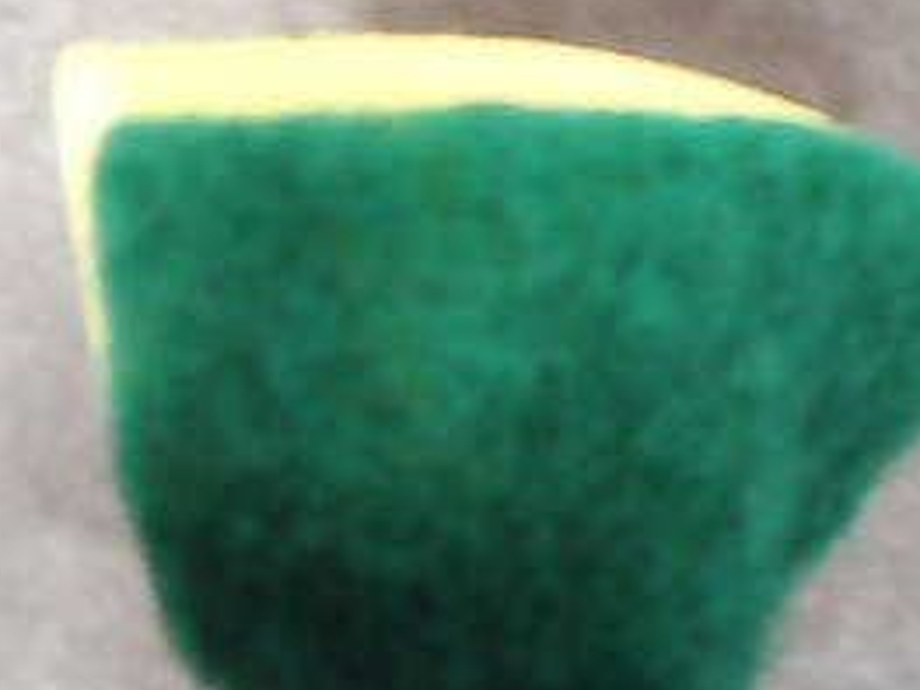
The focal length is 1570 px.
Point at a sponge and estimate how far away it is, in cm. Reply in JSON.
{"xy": [522, 443], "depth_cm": 9.5}
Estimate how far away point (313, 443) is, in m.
0.096
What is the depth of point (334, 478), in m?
0.096
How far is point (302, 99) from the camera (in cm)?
10.0
